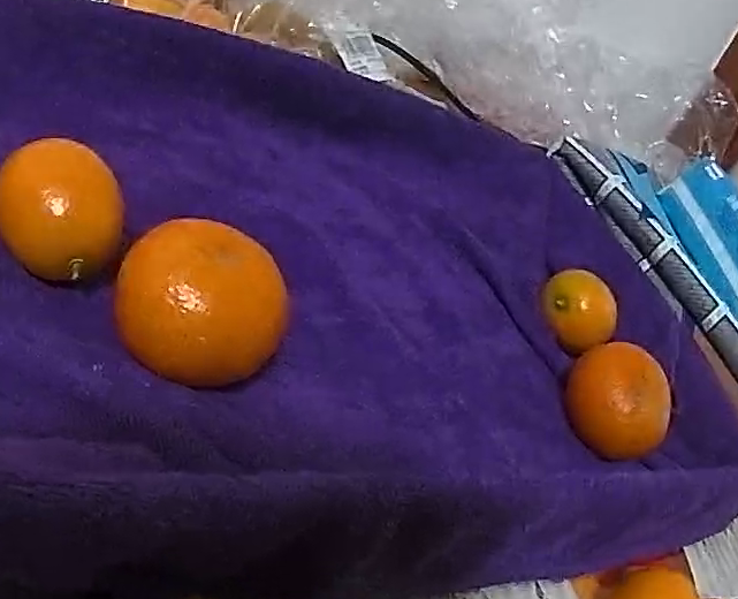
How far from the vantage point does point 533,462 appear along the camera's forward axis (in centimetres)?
21.5

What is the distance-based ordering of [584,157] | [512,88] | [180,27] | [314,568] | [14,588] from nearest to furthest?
[14,588] → [314,568] → [180,27] → [584,157] → [512,88]

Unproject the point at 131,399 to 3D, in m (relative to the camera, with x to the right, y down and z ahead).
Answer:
(-0.050, 0.021, 0.142)

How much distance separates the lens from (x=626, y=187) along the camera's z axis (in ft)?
1.188

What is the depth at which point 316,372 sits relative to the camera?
0.190 meters

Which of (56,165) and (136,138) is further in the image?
(136,138)

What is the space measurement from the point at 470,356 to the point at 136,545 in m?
0.160

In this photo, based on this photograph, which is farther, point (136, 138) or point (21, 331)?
point (136, 138)

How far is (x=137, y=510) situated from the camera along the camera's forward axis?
0.095m

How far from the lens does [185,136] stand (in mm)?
249

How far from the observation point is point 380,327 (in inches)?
8.74

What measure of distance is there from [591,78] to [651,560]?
0.443 meters

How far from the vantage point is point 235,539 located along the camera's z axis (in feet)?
0.346

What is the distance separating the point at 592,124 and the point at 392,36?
0.213 m

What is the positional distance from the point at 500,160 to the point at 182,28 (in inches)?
6.66

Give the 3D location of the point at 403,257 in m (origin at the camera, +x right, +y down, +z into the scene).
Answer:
(0.013, -0.016, 0.263)

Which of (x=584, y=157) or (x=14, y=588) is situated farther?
(x=584, y=157)

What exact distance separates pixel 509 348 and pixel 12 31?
208 mm

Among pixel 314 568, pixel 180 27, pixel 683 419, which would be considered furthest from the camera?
pixel 683 419

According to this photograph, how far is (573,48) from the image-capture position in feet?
1.736

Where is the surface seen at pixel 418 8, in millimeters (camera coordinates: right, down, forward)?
(39, -182, 418)

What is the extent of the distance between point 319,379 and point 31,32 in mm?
155

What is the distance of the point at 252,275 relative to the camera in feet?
0.515
